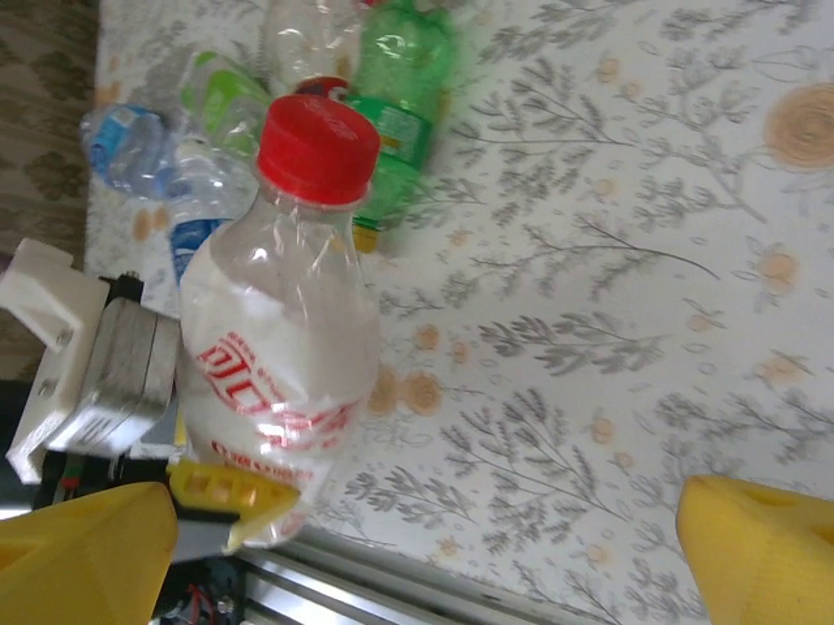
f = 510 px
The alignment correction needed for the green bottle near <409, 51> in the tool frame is 1 centimetre left and 9 centimetres up.
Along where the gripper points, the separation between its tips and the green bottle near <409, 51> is 28 centimetres.
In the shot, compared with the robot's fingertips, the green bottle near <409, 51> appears higher.
